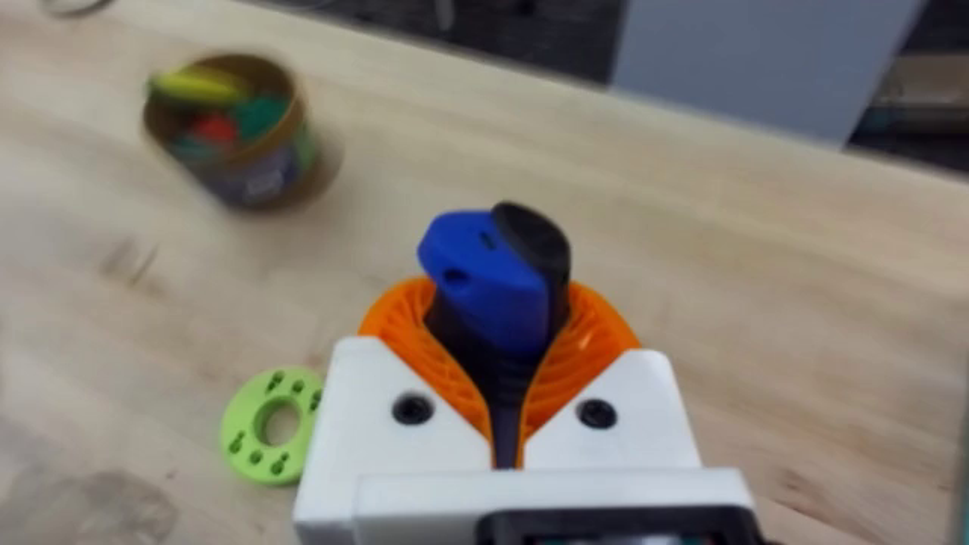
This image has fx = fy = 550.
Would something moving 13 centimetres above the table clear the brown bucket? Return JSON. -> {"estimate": true}
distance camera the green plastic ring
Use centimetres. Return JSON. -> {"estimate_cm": 42.9}
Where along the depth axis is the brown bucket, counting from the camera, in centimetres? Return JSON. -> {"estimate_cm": 51.5}
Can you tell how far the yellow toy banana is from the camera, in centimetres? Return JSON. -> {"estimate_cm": 50.4}
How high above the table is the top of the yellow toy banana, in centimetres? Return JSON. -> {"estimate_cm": 11.0}
